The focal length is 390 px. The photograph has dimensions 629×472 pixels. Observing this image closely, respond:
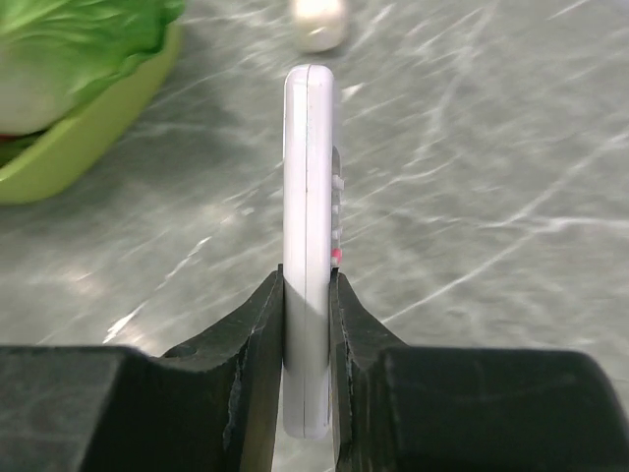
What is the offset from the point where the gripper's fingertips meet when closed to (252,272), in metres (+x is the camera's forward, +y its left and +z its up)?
(0.180, 0.054, -0.015)

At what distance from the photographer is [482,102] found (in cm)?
39.0

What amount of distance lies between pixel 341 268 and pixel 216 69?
0.24 m

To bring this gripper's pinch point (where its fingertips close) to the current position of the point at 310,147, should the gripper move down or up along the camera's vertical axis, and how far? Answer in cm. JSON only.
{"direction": "up", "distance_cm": 4.7}

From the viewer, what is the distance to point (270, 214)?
13.63 inches

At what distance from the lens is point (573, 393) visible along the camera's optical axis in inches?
1.26

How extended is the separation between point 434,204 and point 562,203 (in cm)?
12.2

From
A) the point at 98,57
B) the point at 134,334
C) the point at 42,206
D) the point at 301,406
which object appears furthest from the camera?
the point at 42,206

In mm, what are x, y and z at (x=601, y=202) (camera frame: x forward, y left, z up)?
(360, -264, 30)

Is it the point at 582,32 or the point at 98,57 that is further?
the point at 582,32

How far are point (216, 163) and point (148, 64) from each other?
3.86 inches

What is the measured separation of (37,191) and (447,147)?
1.196 ft

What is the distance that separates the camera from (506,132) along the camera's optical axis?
1.247ft

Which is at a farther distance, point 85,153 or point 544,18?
point 544,18

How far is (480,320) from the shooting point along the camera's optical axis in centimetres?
32.3

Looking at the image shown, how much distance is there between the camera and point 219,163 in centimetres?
36.0

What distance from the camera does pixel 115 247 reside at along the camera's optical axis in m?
0.33

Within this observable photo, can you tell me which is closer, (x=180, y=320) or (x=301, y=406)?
(x=301, y=406)

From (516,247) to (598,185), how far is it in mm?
109

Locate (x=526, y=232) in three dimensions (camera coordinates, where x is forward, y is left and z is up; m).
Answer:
(0.349, -0.185, 0.001)

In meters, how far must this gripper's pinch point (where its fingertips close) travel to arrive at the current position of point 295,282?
0.02

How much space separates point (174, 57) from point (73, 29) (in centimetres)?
14.5

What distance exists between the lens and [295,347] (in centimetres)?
12.9

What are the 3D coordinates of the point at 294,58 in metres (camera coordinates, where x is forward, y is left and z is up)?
(0.399, 0.029, 0.182)

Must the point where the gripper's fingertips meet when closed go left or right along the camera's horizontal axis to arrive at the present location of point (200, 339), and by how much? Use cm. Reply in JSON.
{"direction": "left", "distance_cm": 2.1}

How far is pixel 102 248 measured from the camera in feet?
1.09

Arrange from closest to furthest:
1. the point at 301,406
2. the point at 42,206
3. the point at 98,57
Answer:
the point at 301,406 < the point at 98,57 < the point at 42,206
